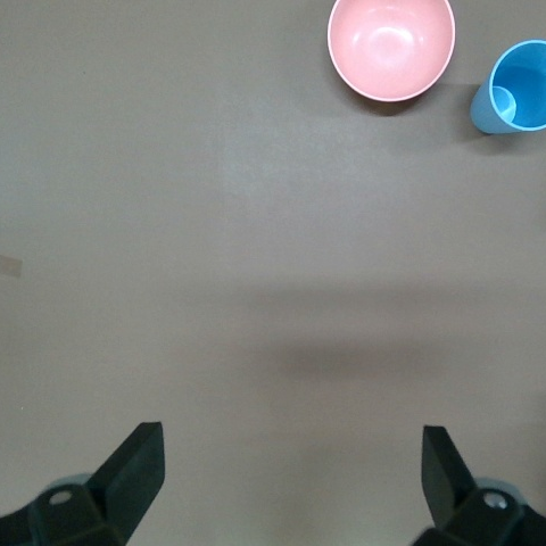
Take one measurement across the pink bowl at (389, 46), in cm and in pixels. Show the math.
Real span ≈ 13.1 cm
Opposite edges: (329, 50), (452, 50)
Span in the image = 452 − 329 = 123 px
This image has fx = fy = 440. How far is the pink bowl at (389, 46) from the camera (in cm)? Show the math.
Depth = focal length × real span / span in the image = 440 × 13.1 / 123 = 46.9 cm
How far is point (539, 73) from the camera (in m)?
0.452
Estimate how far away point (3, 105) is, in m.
0.529
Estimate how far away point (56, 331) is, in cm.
57.2
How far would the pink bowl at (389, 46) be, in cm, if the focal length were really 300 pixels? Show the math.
Depth = focal length × real span / span in the image = 300 × 13.1 / 123 = 32.0 cm
